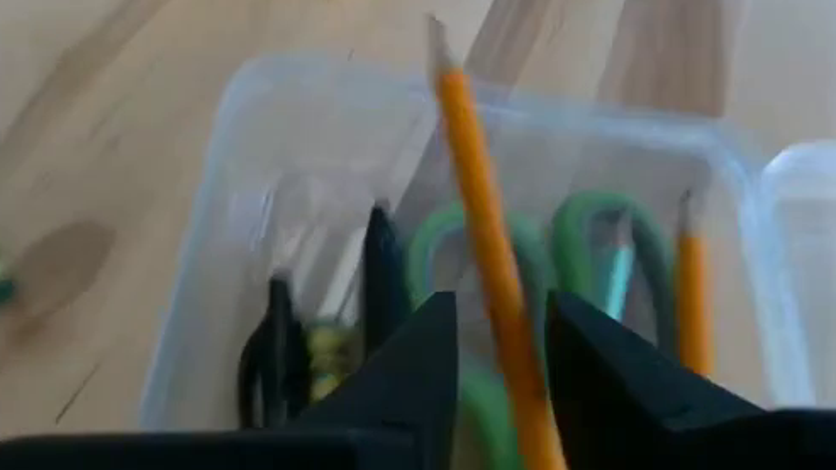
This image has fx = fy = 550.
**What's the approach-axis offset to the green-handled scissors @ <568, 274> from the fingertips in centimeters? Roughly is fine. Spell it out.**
Three centimetres

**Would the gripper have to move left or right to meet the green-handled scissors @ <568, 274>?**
Right

